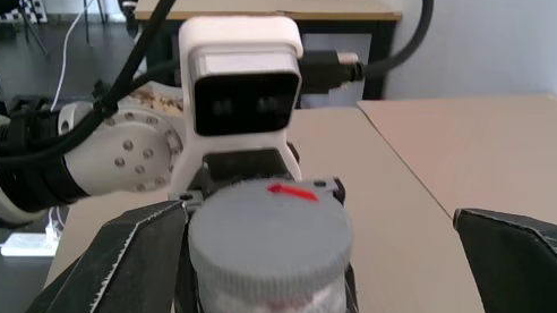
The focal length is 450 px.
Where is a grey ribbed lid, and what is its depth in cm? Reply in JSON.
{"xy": [263, 246], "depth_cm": 11.7}
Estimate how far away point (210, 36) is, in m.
0.164
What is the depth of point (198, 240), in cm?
12.0
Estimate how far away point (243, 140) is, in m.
0.196
